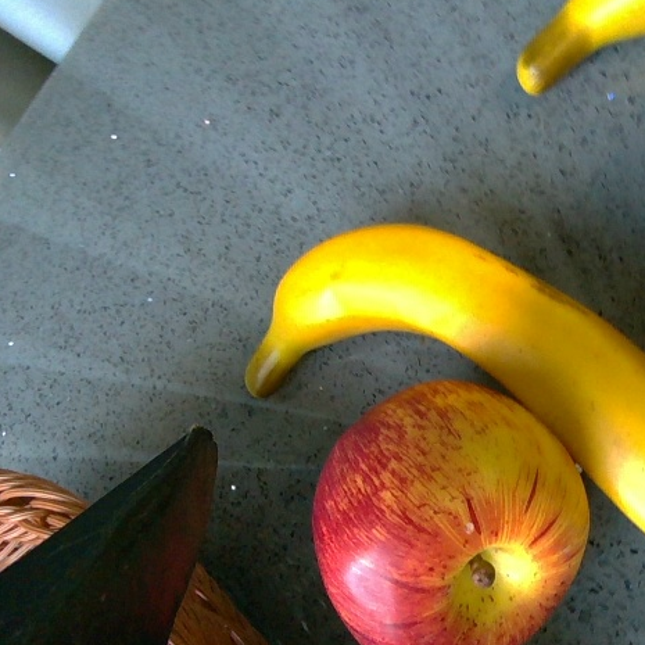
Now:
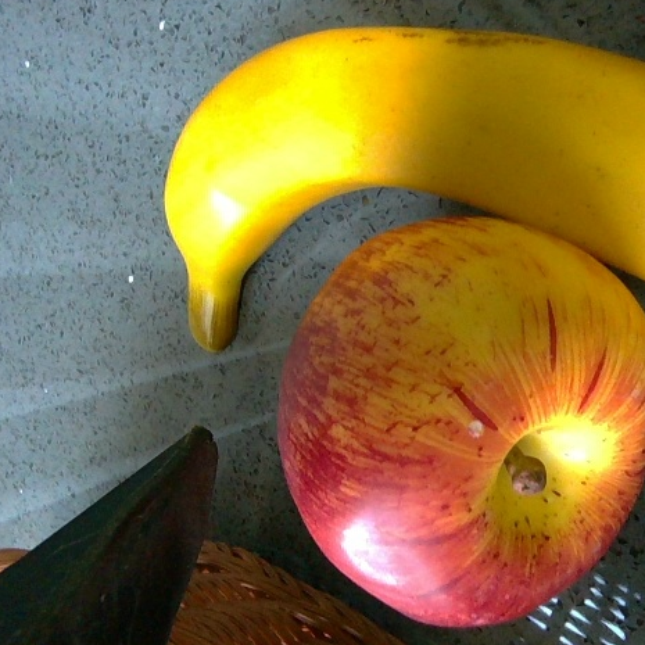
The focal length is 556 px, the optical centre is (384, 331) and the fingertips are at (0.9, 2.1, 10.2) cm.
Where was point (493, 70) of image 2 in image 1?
[552, 316]
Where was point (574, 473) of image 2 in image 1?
[507, 589]
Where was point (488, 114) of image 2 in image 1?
[540, 340]
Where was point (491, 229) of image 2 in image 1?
[516, 411]
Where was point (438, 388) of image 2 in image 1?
[457, 494]
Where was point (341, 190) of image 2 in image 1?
[412, 330]
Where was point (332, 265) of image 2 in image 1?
[378, 375]
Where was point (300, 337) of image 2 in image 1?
[370, 424]
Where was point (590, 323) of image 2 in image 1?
[555, 494]
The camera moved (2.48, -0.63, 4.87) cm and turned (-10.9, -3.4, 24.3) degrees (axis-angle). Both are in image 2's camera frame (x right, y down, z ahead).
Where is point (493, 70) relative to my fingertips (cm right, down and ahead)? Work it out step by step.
In image 1: (552, 316)
Lens distortion: small
Without the rotation = (552, 316) rotated by (10.9, 3.4, -24.3) degrees = (549, 130)
Shift in y = 130 − 70 = 60 px
Pixels from centre = 130 − 331 = -201 px
Depth = (focal length × move down − pixels from centre × move ahead) ÷ shift = (556 × (-0.63) − (-201) × 4.87) ÷ 60 = (-350.28 − (-978.87)) ÷ 60 = 628.59 ÷ 60 = 10.5 cm
Right of the camera = (x − centre x) × depth ÷ focal length = (493 − 384) × 10.5 ÷ 556 = 2.1 cm
Down from the camera = (y − centre y) × depth ÷ focal length = (70 − 331) × 10.5 ÷ 556 = -4.9 cm
Offset = (right, down, depth) − fingertips = (2.1, -4.9, 10.5) − (0.9, 2.1, 10.2) = (1.2, -7.0, 0.3) cm
Would the fingertips close on that exact spot? no
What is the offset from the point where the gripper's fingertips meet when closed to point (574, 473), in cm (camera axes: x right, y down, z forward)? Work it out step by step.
In image 1: (507, 589)
Lens distortion: small
Without the rotation = (507, 589) rotated by (10.9, 3.4, -24.3) degrees = (604, 401)
Shift in y = 401 − 473 = -72 px
Pixels from centre = 401 − 331 = 70 px
Depth = (focal length × move down − pixels from centre × move ahead) ÷ shift = (556 × (-0.63) − 70 × 4.87) ÷ (-72) = (-350.28 − 340.9) ÷ (-72) = -691.18 ÷ (-72) = 9.6 cm
Right of the camera = (x − centre x) × depth ÷ focal length = (574 − 384) × 9.6 ÷ 556 = 3.3 cm
Down from the camera = (y − centre y) × depth ÷ focal length = (473 − 331) × 9.6 ÷ 556 = 2.5 cm
Offset = (right, down, depth) − fingertips = (3.3, 2.5, 9.6) − (0.9, 2.1, 10.2) = (2.4, 0.4, -0.6) cm
Would the fingertips close on that exact spot? maybe
